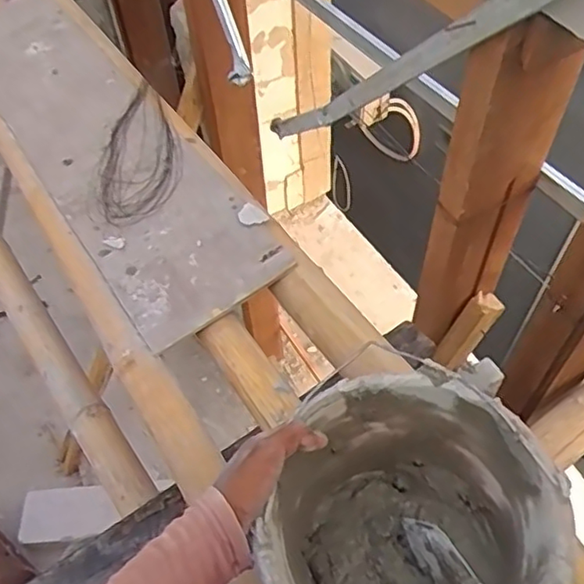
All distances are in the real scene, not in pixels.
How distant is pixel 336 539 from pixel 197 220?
45.6 cm

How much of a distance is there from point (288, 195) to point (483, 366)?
1.941 m

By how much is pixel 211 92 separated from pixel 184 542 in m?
1.113

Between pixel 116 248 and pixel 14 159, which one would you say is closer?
pixel 116 248

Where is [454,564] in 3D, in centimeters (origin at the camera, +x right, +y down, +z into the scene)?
(12.7, 21.2, 47.8)

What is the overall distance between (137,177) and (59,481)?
1794mm

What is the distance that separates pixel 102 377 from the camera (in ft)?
6.557

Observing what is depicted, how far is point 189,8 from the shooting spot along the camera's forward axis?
1244mm

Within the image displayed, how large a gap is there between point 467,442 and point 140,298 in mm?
438

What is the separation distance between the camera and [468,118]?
26.05 inches

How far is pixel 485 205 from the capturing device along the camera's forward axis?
774mm

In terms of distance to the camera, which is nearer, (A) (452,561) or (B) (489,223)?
(A) (452,561)

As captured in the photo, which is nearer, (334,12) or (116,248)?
(116,248)

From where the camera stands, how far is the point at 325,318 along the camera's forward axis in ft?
2.435

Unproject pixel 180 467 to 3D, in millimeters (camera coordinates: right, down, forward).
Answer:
(-120, 191, 662)

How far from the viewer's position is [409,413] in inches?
22.18

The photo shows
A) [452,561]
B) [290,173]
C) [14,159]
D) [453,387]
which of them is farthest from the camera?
[290,173]

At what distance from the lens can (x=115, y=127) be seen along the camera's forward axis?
37.93 inches

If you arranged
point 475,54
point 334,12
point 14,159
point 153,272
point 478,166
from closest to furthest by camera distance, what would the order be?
1. point 475,54
2. point 478,166
3. point 153,272
4. point 14,159
5. point 334,12

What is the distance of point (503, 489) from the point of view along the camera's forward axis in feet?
1.800

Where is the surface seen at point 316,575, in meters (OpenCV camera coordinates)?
(0.021, 0.251, 0.541)

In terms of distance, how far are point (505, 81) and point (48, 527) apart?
211.3 cm

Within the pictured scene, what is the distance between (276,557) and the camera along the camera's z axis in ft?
1.530
